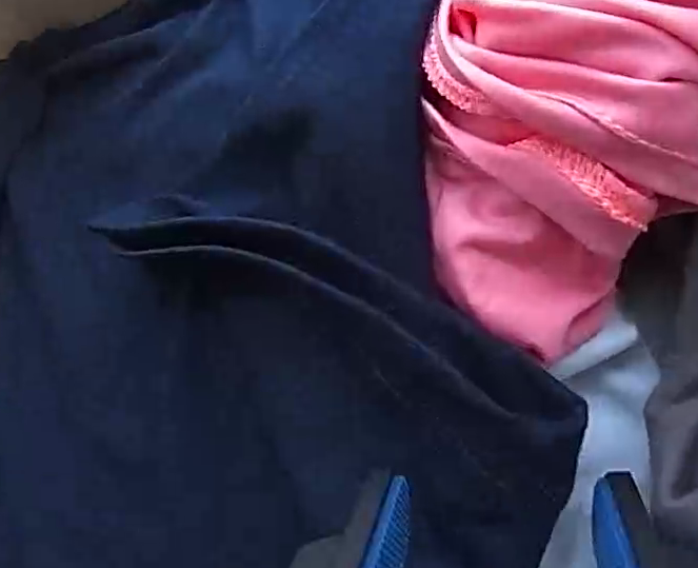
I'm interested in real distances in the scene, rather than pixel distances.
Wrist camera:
1. need distance the point at (140, 297) to the point at (394, 150)
Round it.
Roughly 4 in in a straight line.
2. Estimate the camera's range to the point at (483, 433). Round it.
Roughly 5 in from the viewpoint.
3. how far is the point at (693, 155) from the point at (679, 512) in real life
Round it.
Roughly 3 in in a straight line.
4. Work out how far the point at (693, 155) is from the camera's viewpoint. Round it.
I'd say 4 in.
5. Of the point at (679, 512) and the point at (16, 223), which lies nearer to the camera?
The point at (679, 512) is nearer the lens.
6. In this picture, how far from the camera is the point at (394, 150)? Round it.
About 6 in.
7. depth check: the point at (140, 297) vs the point at (371, 292), which is farther
The point at (140, 297), I'd say.
